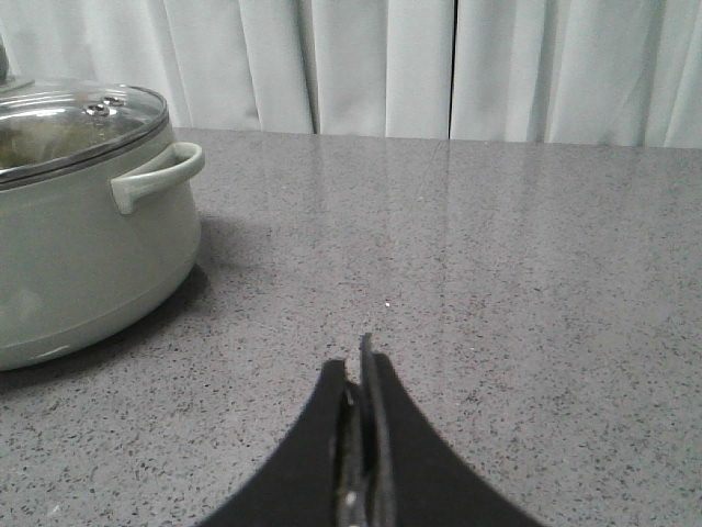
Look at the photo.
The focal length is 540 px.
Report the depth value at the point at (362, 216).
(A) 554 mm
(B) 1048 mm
A
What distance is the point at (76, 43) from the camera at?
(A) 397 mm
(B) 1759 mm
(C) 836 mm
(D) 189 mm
C
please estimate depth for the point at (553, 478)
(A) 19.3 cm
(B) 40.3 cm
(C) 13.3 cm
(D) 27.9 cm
D
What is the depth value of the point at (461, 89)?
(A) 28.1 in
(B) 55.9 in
A
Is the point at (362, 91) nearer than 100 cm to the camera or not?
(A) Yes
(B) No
A
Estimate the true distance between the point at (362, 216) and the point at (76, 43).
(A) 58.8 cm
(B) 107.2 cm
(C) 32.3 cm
A
